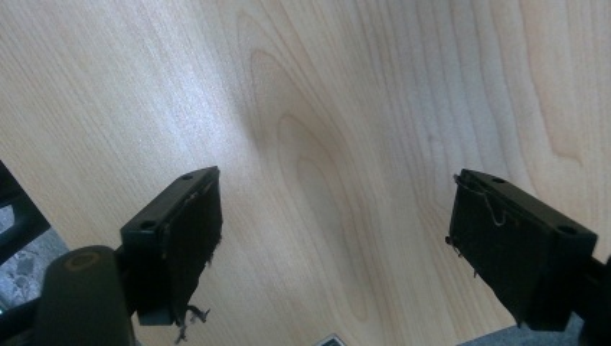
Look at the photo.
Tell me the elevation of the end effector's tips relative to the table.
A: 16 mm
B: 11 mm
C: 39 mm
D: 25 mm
C
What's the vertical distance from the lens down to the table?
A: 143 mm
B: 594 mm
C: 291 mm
A
